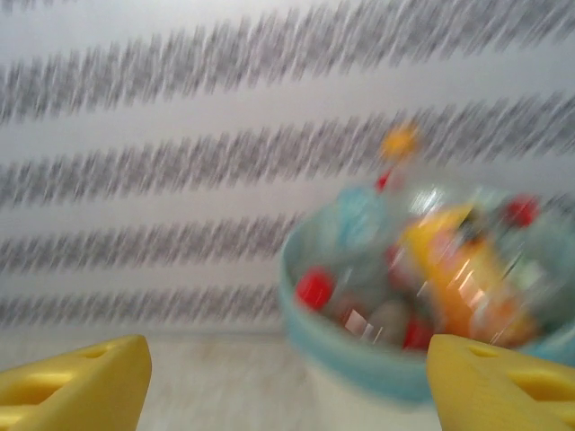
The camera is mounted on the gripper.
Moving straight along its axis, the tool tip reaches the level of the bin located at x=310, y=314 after one hundred thirty-eight millimetres.
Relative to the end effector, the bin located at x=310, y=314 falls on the right.
